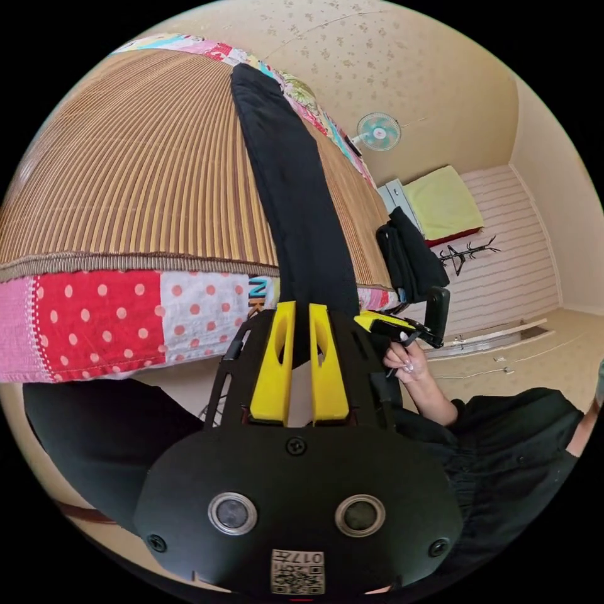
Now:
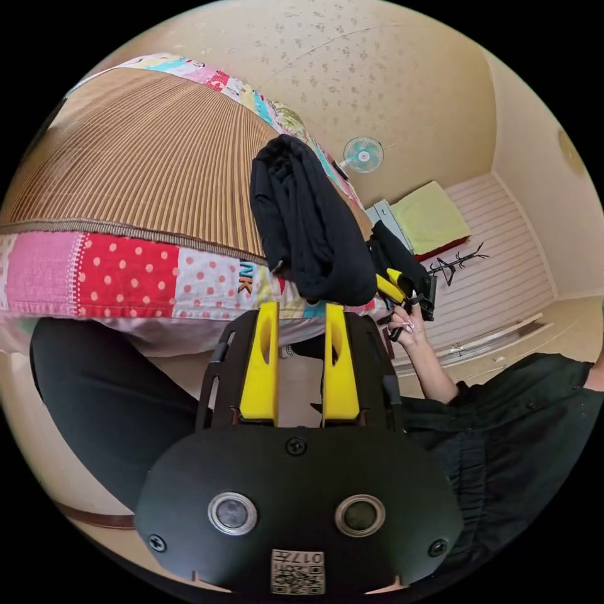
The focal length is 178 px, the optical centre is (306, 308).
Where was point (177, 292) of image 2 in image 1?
[167, 337]
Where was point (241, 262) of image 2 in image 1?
[251, 278]
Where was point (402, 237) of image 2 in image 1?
[414, 221]
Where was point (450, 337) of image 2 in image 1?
[454, 327]
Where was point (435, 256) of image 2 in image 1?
[446, 243]
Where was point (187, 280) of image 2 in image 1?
[177, 320]
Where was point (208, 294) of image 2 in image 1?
[209, 331]
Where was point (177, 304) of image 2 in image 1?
[169, 350]
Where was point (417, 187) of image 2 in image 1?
[432, 170]
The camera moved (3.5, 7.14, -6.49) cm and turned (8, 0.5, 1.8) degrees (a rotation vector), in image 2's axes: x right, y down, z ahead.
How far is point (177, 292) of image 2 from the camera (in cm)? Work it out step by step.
Same point in image 1: (167, 337)
Lens distortion: too large to triangulate
Estimated depth ≈ 19.7 cm
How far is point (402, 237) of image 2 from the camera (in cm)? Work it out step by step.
Same point in image 1: (414, 221)
Lens distortion: too large to triangulate
Estimated depth ≈ 224.3 cm
